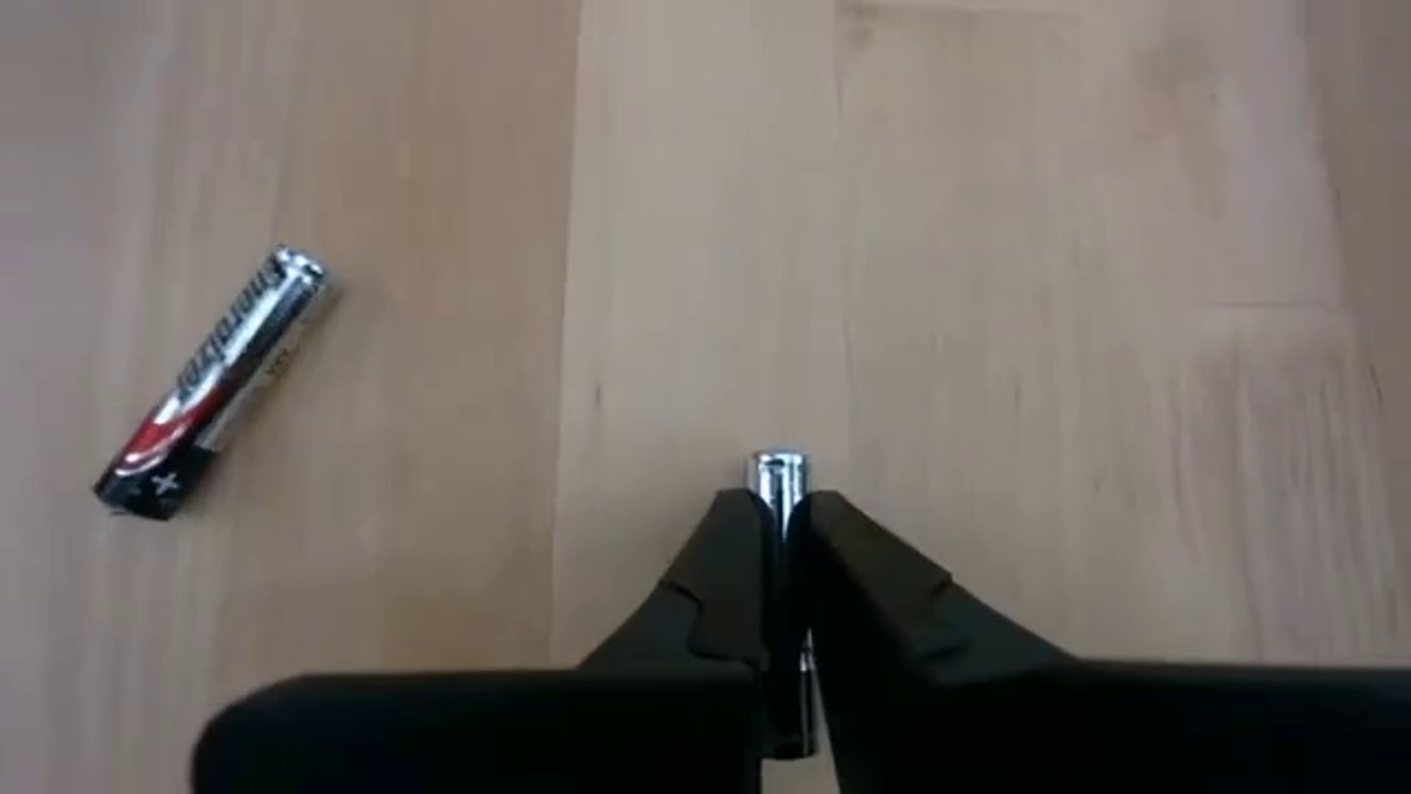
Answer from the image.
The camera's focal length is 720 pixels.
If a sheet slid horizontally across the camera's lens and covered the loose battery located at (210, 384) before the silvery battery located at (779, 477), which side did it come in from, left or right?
left
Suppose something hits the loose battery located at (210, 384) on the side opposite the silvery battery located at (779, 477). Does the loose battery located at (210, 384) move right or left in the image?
right
